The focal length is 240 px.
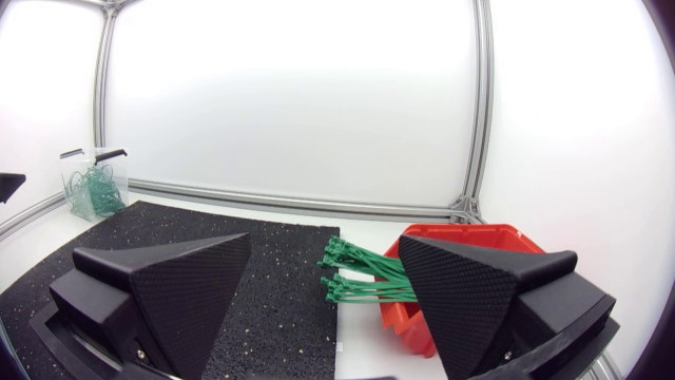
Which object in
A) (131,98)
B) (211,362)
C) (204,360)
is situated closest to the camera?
(204,360)

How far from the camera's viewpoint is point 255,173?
657 mm

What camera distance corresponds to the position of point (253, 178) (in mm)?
662

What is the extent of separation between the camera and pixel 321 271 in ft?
1.238

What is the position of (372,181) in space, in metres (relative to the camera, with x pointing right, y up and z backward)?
(0.122, -0.008, -0.642)

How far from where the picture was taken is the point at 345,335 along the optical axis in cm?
26.1

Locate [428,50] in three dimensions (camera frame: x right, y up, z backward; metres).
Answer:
(0.271, 0.343, -0.537)

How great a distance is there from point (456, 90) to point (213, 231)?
0.700 metres

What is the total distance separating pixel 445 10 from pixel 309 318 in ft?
2.567

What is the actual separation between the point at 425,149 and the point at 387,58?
0.262m

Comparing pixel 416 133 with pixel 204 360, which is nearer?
pixel 204 360

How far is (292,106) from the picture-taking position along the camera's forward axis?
1.978 ft

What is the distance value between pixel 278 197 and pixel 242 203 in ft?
0.354

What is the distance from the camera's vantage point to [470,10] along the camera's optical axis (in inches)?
19.04

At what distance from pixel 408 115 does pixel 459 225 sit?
0.361m

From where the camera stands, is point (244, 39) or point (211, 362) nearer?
point (211, 362)

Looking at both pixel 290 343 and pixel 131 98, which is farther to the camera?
pixel 131 98

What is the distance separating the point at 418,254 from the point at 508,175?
536mm

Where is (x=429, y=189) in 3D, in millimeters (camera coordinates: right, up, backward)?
(289, -32, -637)

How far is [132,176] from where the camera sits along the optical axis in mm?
692

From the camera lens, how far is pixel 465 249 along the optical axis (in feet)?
0.206

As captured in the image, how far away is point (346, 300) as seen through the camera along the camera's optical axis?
236mm

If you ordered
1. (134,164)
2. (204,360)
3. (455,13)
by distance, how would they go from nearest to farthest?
(204,360) → (455,13) → (134,164)
